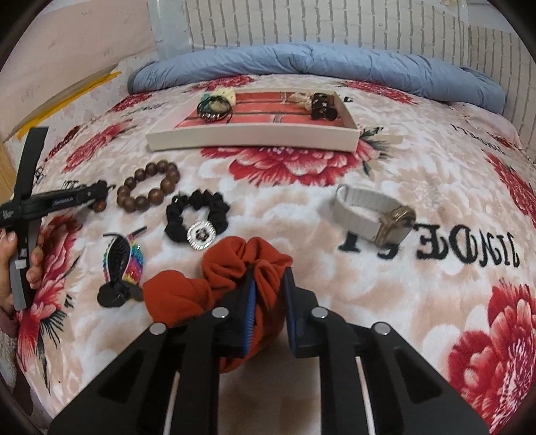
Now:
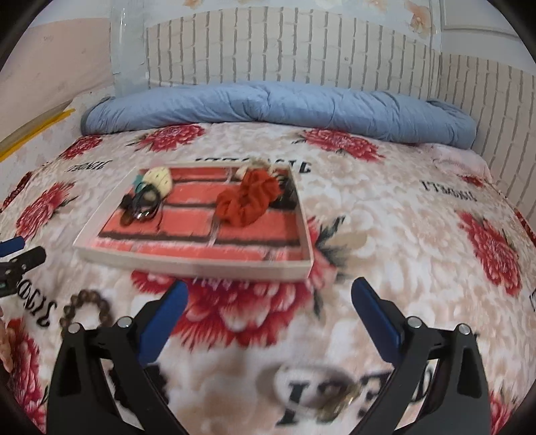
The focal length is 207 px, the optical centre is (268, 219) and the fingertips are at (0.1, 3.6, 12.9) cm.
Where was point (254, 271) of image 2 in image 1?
[312, 132]
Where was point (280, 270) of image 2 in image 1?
[333, 131]
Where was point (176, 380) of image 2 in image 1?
[240, 209]
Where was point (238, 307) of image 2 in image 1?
[300, 162]
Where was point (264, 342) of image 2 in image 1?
[323, 183]
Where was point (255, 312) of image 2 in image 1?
[315, 165]
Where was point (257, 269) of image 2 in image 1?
[314, 129]
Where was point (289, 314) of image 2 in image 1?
[343, 170]
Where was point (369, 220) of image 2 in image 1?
[404, 130]
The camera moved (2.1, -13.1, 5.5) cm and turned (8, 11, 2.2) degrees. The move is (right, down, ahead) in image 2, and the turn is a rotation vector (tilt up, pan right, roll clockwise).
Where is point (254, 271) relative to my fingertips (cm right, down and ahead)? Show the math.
Same point in image 1: (312, 132)
Lens distortion: too large to triangulate
Estimated depth: about 21.3 cm
Right of the camera: about -1.5 cm
Down from the camera: about 5.5 cm
Offset = (right, down, depth) - fingertips = (-1.5, 5.5, 21.3) - (0.1, 3.6, 12.9) = (-1.6, 1.9, 8.4) cm
Between the fingers? no
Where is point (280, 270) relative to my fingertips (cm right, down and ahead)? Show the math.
Same point in image 1: (333, 131)
Lens distortion: too large to triangulate
Estimated depth: about 21.3 cm
Right of the camera: about 1.3 cm
Down from the camera: about 5.4 cm
Offset = (right, down, depth) - fingertips = (1.3, 5.4, 21.3) - (0.1, 3.6, 12.9) = (1.2, 1.8, 8.4) cm
Between the fingers? no
